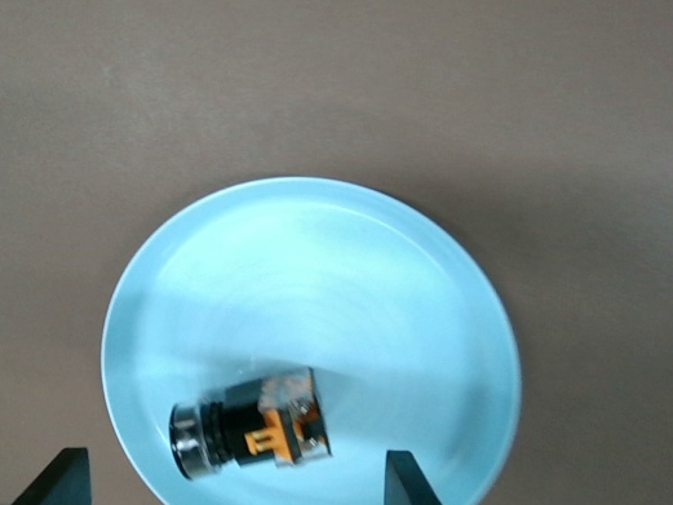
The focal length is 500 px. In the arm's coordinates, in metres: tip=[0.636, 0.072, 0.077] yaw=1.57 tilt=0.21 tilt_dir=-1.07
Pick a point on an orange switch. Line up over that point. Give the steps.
Orange switch: at (252, 437)
Spot straight below the gripper: (263, 418)
Error right in the picture ≈ -0.004 m
Error up in the picture ≈ -0.008 m
Picture right, in the arm's axes = (cos(yaw), sin(yaw)) = (cos(1.57), sin(1.57)) = (0.001, 1.000)
Picture up, in the arm's axes = (-sin(yaw), cos(yaw)) = (-1.000, 0.001)
Move = error right × picture right + error up × picture up = -0.004 × (0.001, 1.000) + (-0.008) × (-1.000, 0.001) = (0.008, -0.004) m
New position = tip + move = (0.636, 0.072) + (0.008, -0.004) = (0.644, 0.068) m
Length of the move = √(0.008² + (-0.004)²) = 0.009 m
Lined up to begin with (within 0.02 m)? 0.009 < 0.02, so yes
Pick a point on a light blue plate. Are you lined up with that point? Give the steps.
Light blue plate: at (394, 296)
Spot straight below the gripper: (263, 418)
Error right in the picture ≈ 0.053 m
Error up in the picture ≈ 0.046 m
Picture right, in the arm's axes = (cos(yaw), sin(yaw)) = (cos(1.57), sin(1.57)) = (0.001, 1.000)
Picture up, in the arm's axes = (-sin(yaw), cos(yaw)) = (-1.000, 0.001)
Move = error right × picture right + error up × picture up = 0.053 × (0.001, 1.000) + 0.046 × (-1.000, 0.001) = (-0.046, 0.053) m
New position = tip + move = (0.636, 0.072) + (-0.046, 0.053) = (0.590, 0.125) m
Length of the move = √((-0.046)² + 0.053²) = 0.070 m
Lined up (within 0.02 m)? 0.070 ≥ 0.02, so no
